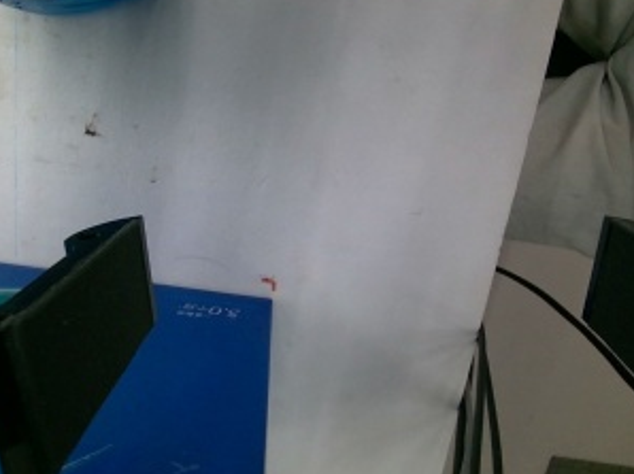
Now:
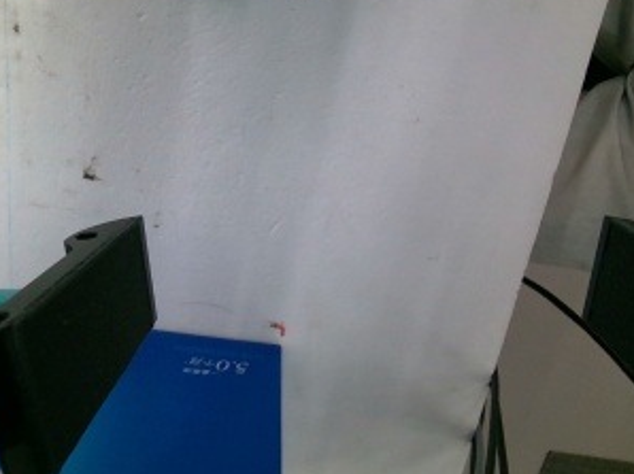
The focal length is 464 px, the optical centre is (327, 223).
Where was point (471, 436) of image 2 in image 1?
[458, 403]
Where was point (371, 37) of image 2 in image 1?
[353, 1]
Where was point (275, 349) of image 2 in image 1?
[266, 303]
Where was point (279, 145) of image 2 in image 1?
[269, 104]
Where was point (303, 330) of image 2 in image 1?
[293, 285]
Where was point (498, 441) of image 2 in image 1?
[484, 395]
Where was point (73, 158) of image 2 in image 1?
[76, 115]
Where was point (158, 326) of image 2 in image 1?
[154, 280]
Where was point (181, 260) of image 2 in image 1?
[177, 214]
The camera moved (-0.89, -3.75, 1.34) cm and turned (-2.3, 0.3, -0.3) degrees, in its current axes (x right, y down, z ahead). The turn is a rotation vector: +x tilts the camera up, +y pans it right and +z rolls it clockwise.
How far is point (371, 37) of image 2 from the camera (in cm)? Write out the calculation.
Same point in image 1: (353, 1)
Lens distortion: small
Corrected for the turn = (353, 1) rotated by (2.3, -0.3, 0.3) degrees = (352, -22)
Disparity in y = -22 − 37 = -59 px
Pixels from centre = -22 − 223 = -245 px
Depth = (focal length × move down − pixels from centre × move ahead) ÷ disparity = (464 × (-3.75) − (-245) × 1.34) ÷ (-59) = (-1740 − (-328.3)) ÷ (-59) = -1411.7 ÷ (-59) = 23.9 cm
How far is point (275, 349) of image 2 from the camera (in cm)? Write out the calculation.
Same point in image 1: (266, 303)
Lens distortion: small
Corrected for the turn = (266, 303) rotated by (2.3, -0.3, 0.3) degrees = (264, 284)
Disparity in y = 284 − 349 = -65 px
Pixels from centre = 284 − 223 = 61 px
Depth = (focal length × move down − pixels from centre × move ahead) ÷ disparity = (464 × (-3.75) − 61 × 1.34) ÷ (-65) = (-1740 − 81.74) ÷ (-65) = -1821.74 ÷ (-65) = 28.0 cm
